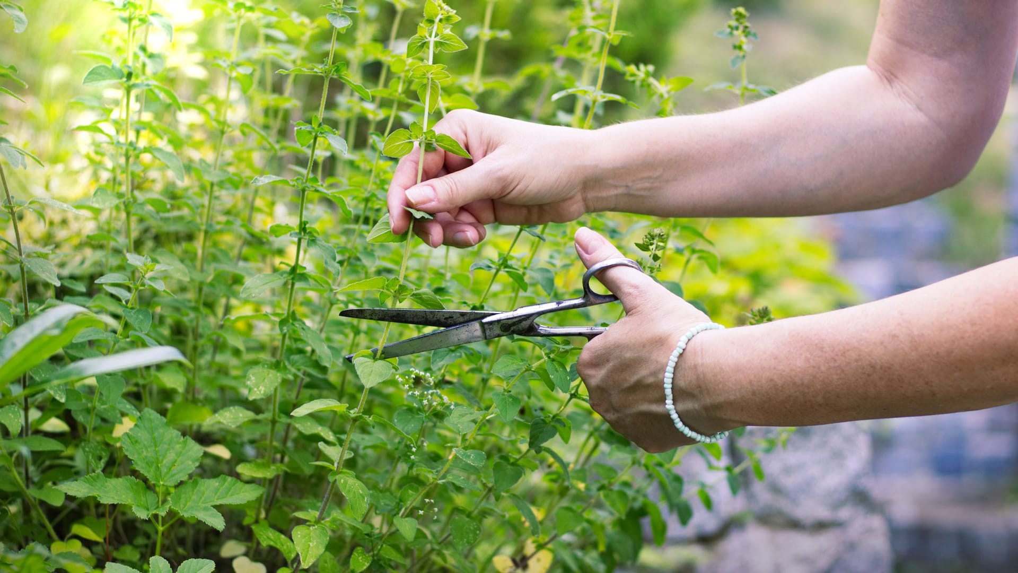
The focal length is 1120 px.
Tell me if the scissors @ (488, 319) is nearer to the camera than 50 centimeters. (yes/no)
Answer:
no
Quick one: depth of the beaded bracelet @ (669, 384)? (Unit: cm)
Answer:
Roughly 59.4 centimeters from the viewpoint.
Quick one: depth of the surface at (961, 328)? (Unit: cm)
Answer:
I'd estimate 53.2 centimeters.
